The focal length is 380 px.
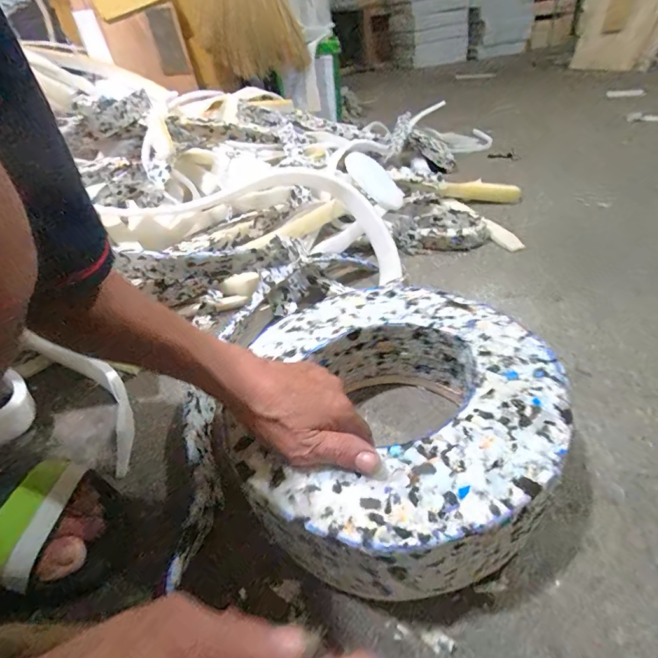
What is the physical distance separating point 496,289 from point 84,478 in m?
0.627

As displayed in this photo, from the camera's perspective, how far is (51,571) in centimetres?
31.5

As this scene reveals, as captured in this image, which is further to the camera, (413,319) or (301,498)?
(413,319)

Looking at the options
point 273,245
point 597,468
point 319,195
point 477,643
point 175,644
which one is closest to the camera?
point 175,644

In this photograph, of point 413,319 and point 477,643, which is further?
point 413,319

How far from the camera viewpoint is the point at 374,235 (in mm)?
689

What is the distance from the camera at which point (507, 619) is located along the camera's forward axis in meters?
0.280

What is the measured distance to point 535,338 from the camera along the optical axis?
376mm

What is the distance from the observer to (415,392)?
1.524 ft

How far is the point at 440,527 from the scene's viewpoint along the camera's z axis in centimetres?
24.7

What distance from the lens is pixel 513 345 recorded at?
1.221 feet

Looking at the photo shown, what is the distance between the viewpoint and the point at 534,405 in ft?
1.023

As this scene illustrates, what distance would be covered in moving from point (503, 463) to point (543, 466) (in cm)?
2.6

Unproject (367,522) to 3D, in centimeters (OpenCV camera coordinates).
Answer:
(2.6, 12.9, 25.5)

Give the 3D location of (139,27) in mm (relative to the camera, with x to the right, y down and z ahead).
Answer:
(-542, -862, 1092)

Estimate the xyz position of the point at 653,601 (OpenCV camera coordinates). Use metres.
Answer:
(0.239, 0.201, 0.281)

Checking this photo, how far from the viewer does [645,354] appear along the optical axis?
48.6 centimetres

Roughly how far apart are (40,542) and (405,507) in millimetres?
312

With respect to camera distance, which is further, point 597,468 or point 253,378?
point 597,468

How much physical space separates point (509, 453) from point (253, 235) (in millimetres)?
596

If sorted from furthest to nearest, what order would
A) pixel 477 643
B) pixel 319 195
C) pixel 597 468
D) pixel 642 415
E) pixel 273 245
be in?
pixel 319 195, pixel 273 245, pixel 642 415, pixel 597 468, pixel 477 643

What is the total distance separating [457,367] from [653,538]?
0.207 meters

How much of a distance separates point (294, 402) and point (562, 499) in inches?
10.19
